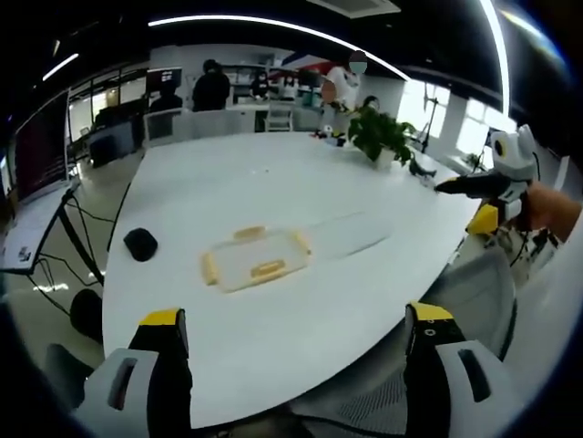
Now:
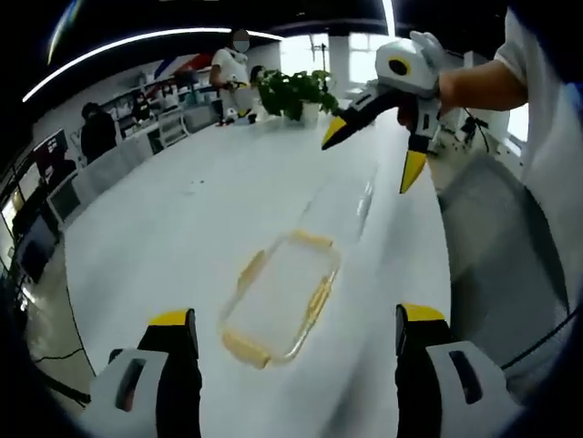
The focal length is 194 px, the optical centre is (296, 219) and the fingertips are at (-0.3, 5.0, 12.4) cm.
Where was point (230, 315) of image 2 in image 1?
[218, 249]
